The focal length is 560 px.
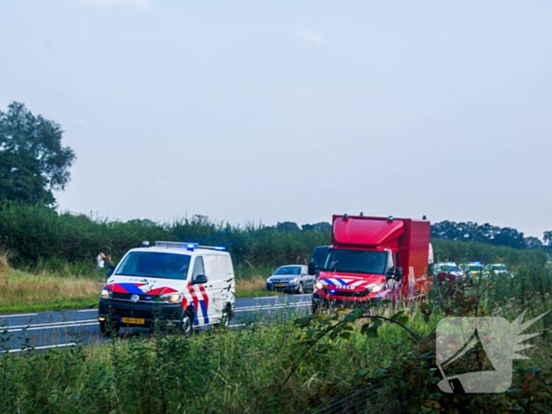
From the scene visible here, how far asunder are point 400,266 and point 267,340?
31.3ft

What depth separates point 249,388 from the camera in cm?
506

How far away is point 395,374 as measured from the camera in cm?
438

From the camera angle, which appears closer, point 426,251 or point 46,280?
point 426,251

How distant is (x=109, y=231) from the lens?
100 feet

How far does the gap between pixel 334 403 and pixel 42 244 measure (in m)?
26.6

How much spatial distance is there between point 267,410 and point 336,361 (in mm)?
1631

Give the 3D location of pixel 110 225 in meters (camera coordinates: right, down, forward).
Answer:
(-9.33, 1.02, 31.49)

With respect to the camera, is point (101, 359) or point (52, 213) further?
point (52, 213)

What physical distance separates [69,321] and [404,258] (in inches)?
350

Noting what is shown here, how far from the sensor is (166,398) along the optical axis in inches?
190

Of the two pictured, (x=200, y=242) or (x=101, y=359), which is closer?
(x=101, y=359)

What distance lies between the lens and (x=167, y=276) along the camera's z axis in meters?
11.5

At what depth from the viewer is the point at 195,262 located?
1186cm

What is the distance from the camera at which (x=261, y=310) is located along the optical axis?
7.82 metres

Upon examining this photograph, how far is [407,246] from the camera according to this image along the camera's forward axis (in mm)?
15559

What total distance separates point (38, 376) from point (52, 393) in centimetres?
44

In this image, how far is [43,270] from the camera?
25809 millimetres

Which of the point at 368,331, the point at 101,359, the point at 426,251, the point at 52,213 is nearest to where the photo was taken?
the point at 368,331

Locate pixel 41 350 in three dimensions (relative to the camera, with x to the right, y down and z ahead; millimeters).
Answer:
(-2603, 1589, 6165)

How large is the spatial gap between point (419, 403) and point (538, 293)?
565 centimetres

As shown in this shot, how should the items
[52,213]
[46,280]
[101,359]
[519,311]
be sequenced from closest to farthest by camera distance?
[101,359], [519,311], [46,280], [52,213]

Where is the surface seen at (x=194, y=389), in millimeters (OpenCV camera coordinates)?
(-737, 1644, 5057)
